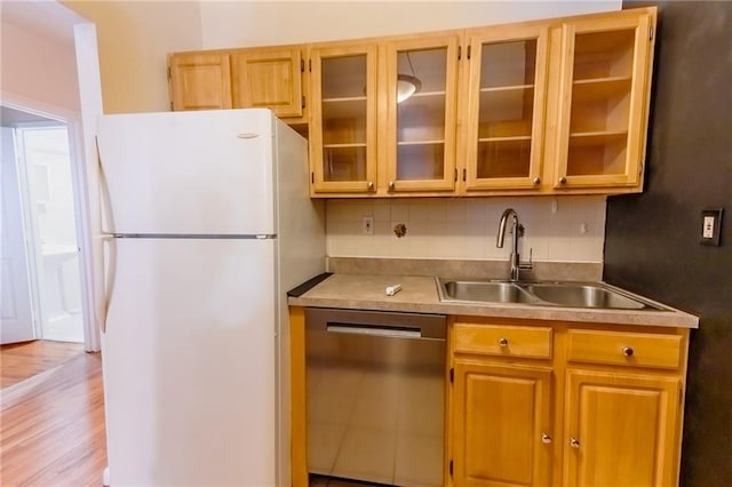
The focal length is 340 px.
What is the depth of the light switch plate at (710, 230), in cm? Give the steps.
Opposite edges: (713, 209), (710, 245)
Actual size ~ 12.4 cm
Size in the image = sqrt((713 - 710)**2 + (245 - 209)**2) = 36 px
Distance from the camera = focal length * actual size / size in the image = 340 * 12.4 / 36 = 117.1 cm
